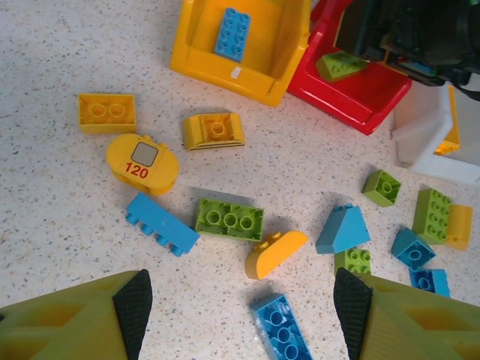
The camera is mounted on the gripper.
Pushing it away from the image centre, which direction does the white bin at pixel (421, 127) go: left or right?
right

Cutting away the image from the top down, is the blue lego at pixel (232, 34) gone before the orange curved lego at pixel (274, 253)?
yes

